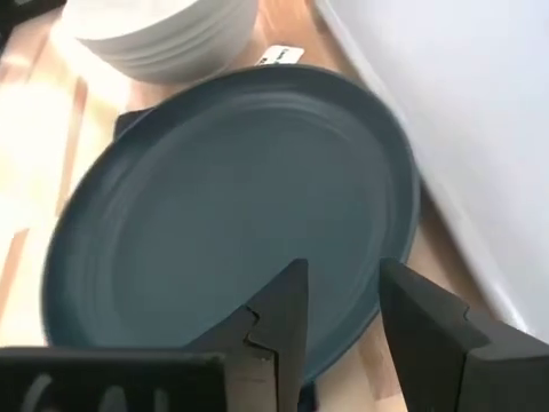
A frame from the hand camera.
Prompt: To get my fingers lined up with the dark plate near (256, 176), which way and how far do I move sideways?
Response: That's 4.0cm to the left.

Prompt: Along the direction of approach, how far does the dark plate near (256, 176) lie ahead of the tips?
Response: Approx. 11.2cm.

